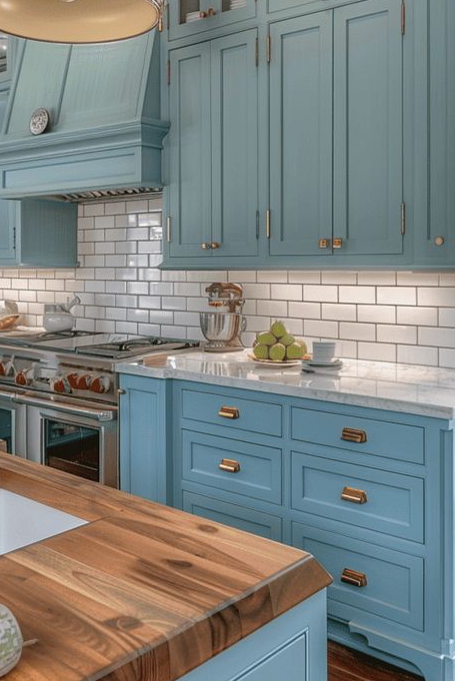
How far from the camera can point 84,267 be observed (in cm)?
443

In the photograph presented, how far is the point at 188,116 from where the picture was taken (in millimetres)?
3344

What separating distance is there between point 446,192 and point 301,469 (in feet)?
3.68

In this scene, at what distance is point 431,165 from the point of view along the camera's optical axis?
103 inches

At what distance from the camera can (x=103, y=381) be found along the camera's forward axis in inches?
128

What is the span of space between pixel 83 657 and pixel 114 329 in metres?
3.43

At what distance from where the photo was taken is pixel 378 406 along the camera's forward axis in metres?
2.47

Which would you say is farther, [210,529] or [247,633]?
[210,529]

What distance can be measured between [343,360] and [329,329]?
0.57 feet

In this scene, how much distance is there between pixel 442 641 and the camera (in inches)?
96.0

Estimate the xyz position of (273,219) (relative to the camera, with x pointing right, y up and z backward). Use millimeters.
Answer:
(194, 516, -3082)

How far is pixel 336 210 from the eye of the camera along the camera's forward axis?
2.89 m

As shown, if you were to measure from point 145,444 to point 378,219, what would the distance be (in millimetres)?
1344

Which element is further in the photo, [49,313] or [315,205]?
[49,313]

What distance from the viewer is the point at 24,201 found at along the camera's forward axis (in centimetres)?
421

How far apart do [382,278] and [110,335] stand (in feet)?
5.50

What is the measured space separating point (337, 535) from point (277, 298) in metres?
1.25

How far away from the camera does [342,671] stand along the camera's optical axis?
259cm

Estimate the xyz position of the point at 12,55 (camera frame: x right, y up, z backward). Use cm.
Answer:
(-129, 171, -422)

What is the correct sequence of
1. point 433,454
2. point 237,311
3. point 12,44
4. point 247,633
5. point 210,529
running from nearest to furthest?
point 247,633, point 210,529, point 433,454, point 237,311, point 12,44

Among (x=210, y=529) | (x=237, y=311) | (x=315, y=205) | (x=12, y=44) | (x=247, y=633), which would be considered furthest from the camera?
(x=12, y=44)

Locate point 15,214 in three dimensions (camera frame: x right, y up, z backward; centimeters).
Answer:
(-125, 75, -425)

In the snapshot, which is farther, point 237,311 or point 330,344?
point 237,311
